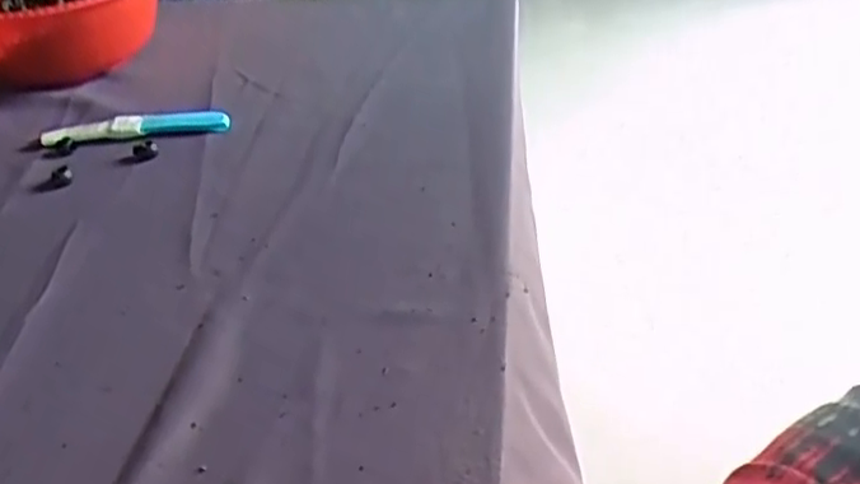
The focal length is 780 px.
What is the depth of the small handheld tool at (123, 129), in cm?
64.6
